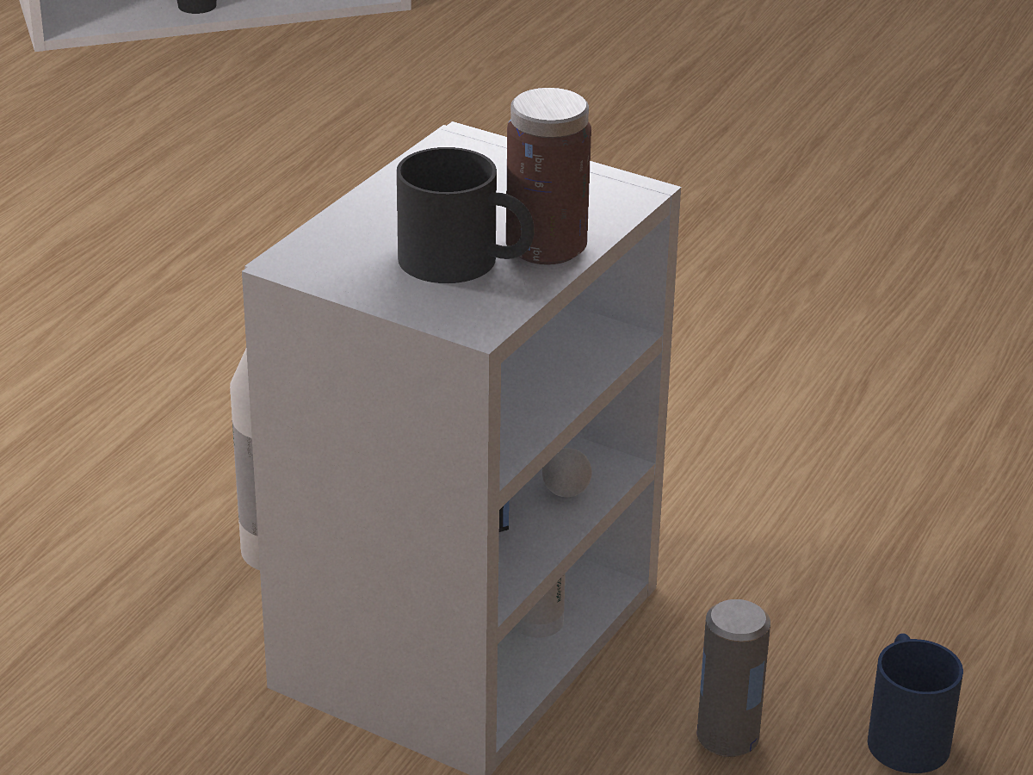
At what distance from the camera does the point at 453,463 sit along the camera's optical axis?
1705 mm

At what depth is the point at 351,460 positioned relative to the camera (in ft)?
5.781

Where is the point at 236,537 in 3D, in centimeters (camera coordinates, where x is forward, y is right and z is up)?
(213.7, -26.7, -14.3)

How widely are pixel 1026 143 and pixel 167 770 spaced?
1499 millimetres

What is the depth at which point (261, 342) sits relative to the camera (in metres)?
1.752

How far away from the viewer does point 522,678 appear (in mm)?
1946

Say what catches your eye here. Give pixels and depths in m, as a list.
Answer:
- can [732, 677]: 1.838 m

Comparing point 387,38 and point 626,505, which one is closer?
point 626,505

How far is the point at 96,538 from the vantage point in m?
2.132

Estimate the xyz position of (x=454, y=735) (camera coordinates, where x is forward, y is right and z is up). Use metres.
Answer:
(1.856, -0.052, -0.288)

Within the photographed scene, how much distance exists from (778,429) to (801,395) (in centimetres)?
7.0

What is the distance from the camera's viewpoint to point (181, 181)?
107.64 inches

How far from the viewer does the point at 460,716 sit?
1.840 metres

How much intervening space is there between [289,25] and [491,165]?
147.7 centimetres

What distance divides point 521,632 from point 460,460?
0.343 m

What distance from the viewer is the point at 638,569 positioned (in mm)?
2059

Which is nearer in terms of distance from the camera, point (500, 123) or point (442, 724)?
point (442, 724)

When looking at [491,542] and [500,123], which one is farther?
[500,123]
